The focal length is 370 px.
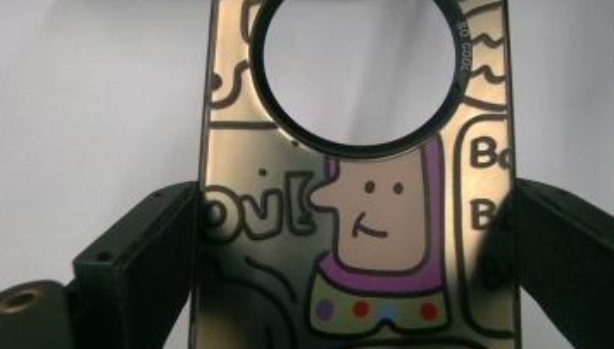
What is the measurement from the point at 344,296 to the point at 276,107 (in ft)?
0.150

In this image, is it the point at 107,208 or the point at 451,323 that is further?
the point at 107,208

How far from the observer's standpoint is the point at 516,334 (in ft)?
0.260

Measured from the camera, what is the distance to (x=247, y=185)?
0.086 m

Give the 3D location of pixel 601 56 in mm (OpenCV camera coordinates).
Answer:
(152, -61, 190)

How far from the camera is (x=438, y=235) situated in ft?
0.270

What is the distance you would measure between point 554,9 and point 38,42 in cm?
34.7

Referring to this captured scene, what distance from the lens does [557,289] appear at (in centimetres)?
7.1

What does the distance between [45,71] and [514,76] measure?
0.993 feet

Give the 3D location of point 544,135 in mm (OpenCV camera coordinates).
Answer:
(115, -19, 178)

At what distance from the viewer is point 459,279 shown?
0.264 ft

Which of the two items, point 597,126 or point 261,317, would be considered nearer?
point 261,317

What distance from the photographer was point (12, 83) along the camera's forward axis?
0.266 meters

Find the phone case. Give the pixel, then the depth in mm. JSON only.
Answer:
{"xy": [354, 230], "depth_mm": 83}

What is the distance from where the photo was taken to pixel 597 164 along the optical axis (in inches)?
6.60

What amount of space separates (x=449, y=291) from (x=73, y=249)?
198 millimetres

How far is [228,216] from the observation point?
0.085 metres

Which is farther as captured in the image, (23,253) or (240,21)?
(23,253)
